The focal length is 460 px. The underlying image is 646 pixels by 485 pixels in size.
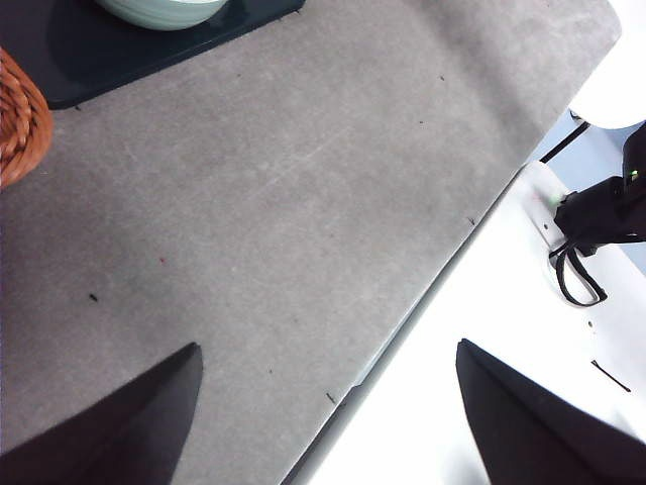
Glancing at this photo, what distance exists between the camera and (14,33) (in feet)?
0.926

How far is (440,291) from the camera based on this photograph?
383 millimetres

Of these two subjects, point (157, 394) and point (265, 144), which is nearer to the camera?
point (157, 394)

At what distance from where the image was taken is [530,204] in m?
0.479

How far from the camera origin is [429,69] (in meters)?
0.477

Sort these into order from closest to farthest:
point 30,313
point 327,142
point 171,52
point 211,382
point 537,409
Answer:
1. point 537,409
2. point 30,313
3. point 211,382
4. point 171,52
5. point 327,142

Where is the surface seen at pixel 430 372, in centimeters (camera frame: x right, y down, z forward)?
(7.6, 9.9, 35.1)

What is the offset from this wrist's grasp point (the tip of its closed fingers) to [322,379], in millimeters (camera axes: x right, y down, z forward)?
(-7, 62, 186)

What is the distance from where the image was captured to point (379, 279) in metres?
0.359

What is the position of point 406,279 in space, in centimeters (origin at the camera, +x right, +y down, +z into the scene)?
(6.1, 2.9, 37.1)

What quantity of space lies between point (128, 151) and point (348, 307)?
0.183 m

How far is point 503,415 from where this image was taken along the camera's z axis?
94 millimetres

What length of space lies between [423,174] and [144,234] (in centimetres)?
24.9

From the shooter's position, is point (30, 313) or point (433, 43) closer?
point (30, 313)

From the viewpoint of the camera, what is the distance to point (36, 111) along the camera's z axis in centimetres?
21.7

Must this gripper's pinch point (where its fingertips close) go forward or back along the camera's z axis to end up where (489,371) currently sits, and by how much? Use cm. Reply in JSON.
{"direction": "back", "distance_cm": 2.3}

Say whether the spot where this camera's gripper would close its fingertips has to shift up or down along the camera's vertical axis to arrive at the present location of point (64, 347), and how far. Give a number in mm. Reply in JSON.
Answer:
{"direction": "down", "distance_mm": 26}

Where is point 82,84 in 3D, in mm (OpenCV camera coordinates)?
(-157, -101, 292)

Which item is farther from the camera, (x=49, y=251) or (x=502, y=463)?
(x=49, y=251)

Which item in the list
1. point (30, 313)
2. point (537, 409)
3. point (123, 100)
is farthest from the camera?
point (123, 100)

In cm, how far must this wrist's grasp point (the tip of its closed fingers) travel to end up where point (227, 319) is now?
18.2

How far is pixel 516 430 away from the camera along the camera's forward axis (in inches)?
3.51

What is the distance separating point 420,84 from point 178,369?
423mm

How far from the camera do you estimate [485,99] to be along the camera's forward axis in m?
0.507

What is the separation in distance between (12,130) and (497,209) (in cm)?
39.3

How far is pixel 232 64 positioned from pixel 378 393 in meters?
0.271

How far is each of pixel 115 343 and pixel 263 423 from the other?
99 millimetres
